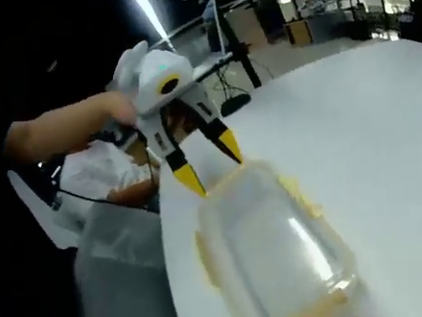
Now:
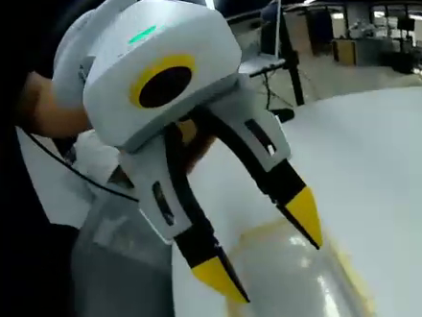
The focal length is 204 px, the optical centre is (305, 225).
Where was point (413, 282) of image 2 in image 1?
[387, 207]
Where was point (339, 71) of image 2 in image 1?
[297, 52]
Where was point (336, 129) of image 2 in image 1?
[292, 99]
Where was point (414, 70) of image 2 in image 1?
[373, 35]
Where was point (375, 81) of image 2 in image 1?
[334, 53]
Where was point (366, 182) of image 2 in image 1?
[325, 133]
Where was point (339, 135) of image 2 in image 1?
[296, 103]
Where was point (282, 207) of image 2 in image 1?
[225, 148]
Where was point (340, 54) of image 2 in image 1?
[295, 36]
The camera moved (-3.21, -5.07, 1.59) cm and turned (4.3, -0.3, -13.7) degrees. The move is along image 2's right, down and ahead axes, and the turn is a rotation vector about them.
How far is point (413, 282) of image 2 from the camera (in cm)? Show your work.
Same point in image 1: (387, 207)
Lens distortion: too large to triangulate
Depth by eye ≈ 21.8 cm
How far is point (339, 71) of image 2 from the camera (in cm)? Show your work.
Same point in image 1: (297, 52)
Lens distortion: too large to triangulate
Depth by eye ≈ 314.6 cm
